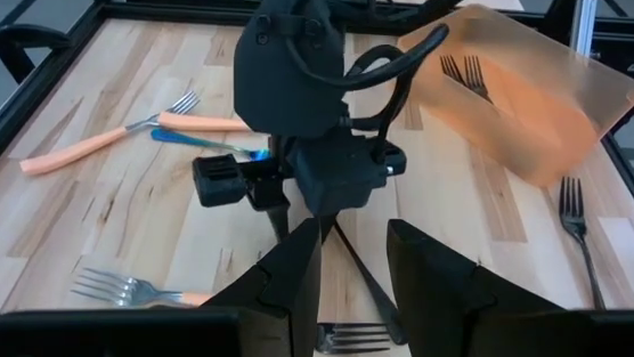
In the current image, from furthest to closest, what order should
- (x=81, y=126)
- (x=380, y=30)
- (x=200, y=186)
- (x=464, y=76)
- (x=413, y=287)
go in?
1. (x=380, y=30)
2. (x=464, y=76)
3. (x=81, y=126)
4. (x=200, y=186)
5. (x=413, y=287)

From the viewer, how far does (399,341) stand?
312 millimetres

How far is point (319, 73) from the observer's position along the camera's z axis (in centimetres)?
19.6

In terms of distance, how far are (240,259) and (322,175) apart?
0.150 meters

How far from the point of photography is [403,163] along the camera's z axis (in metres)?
0.328

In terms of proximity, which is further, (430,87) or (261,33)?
(430,87)

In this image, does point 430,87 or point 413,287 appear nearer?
point 413,287

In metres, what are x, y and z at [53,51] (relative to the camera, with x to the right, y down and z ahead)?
(-0.367, -0.176, 0.508)

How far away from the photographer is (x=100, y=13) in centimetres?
57.8

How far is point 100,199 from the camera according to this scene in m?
0.386

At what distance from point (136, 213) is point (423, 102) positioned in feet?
1.213

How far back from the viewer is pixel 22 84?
0.465 meters

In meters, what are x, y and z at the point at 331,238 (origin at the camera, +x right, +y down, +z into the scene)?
(0.014, 0.060, 0.368)

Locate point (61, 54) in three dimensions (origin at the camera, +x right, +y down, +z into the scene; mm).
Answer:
(-357, -174, 510)

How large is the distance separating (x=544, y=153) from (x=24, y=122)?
0.603m

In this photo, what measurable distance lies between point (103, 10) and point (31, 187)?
338mm

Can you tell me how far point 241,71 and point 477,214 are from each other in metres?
0.304

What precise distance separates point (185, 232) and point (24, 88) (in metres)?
0.309

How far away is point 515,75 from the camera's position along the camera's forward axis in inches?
20.87

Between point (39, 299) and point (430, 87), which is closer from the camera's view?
point (39, 299)

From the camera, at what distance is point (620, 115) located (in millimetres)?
408

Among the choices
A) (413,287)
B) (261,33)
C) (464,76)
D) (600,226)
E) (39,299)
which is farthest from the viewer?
(464,76)

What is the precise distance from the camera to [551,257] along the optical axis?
0.364 metres
